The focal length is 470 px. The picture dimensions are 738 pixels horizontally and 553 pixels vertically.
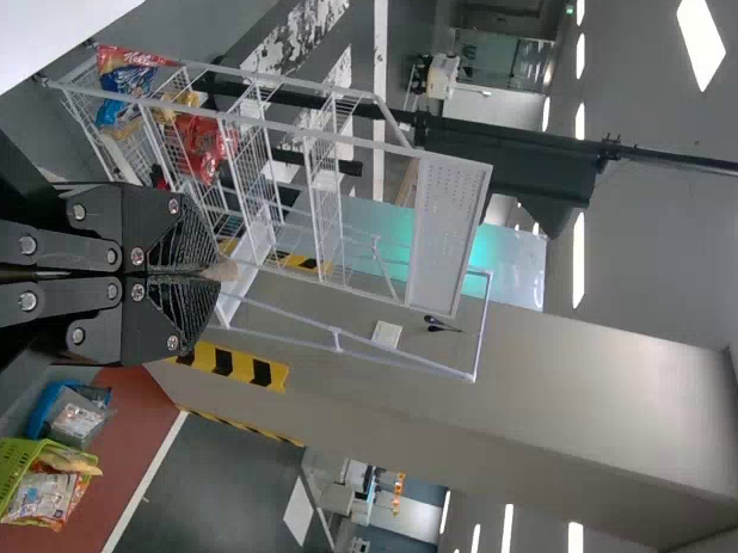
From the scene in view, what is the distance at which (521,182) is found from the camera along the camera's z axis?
192.4 centimetres

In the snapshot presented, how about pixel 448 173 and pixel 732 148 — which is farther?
pixel 732 148

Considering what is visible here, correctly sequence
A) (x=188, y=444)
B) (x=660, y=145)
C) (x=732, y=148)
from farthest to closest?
(x=660, y=145)
(x=188, y=444)
(x=732, y=148)

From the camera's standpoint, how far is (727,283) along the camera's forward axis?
2.24 meters

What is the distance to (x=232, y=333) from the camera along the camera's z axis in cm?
217.6

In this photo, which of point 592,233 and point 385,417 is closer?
point 385,417

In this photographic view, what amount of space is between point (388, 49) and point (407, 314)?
15.172ft

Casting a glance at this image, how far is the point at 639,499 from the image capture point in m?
1.93

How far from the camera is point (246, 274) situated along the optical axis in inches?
86.44

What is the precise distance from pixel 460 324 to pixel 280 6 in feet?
7.40

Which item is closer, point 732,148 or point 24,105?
point 24,105

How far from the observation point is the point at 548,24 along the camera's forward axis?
33.747 feet

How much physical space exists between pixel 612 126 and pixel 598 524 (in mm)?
4199

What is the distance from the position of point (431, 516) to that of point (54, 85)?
13505mm

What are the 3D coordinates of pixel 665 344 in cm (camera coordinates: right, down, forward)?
(136.3, 31.4, 212.6)

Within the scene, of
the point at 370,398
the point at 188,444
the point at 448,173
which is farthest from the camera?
the point at 188,444

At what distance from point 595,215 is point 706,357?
325.8 centimetres

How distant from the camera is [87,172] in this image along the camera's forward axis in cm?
175.8

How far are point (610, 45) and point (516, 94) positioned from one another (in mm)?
4284

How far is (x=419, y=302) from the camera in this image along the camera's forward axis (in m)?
1.76

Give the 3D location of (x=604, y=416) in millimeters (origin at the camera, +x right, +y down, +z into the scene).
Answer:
(971, 577, 1914)

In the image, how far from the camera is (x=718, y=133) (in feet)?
8.86

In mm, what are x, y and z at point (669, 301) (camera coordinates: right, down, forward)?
(1828, 154, 2814)
